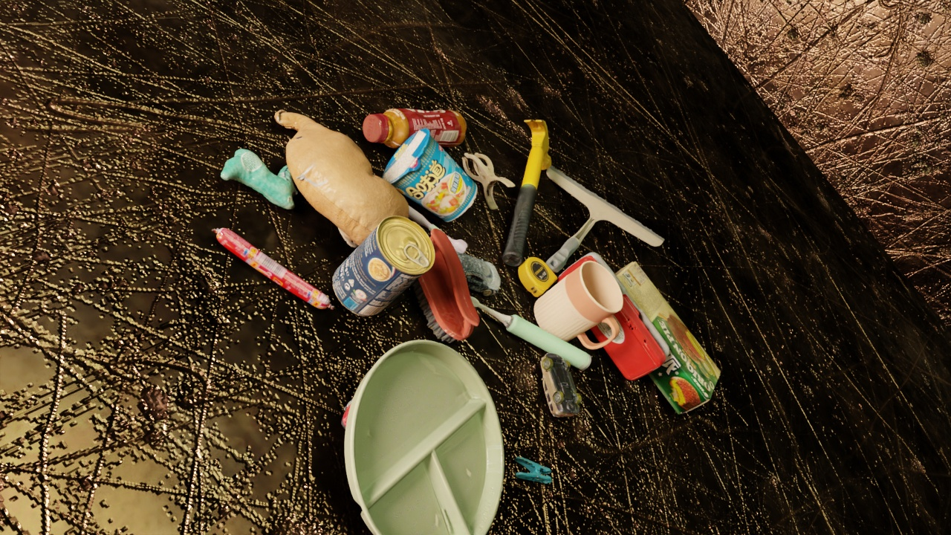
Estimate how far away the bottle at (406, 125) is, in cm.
102.0
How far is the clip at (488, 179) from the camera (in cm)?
108.8
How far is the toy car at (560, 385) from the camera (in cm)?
93.0
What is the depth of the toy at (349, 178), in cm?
85.2
